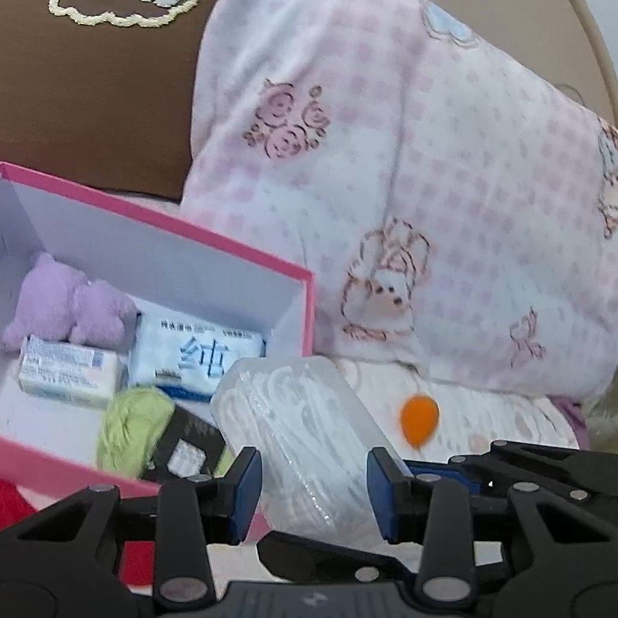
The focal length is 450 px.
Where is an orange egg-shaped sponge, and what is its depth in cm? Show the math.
Location: (418, 417)
Opposite edges: (403, 435), (435, 402)
Apparent span = √((435 - 403)² + (435 - 402)²) = 46 px
Physical span ≈ 4.3 cm
Distance = focal length × physical span / apparent span = 450 × 4.3 / 46 = 42.1 cm
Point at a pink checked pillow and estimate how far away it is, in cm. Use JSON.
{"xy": [427, 194], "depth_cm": 37.2}
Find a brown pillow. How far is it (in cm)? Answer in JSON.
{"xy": [6, 74], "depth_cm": 26.3}
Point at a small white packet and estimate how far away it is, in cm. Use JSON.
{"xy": [66, 369], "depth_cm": 27.6}
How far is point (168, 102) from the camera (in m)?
0.324
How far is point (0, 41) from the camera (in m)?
0.239
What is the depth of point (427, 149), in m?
0.352
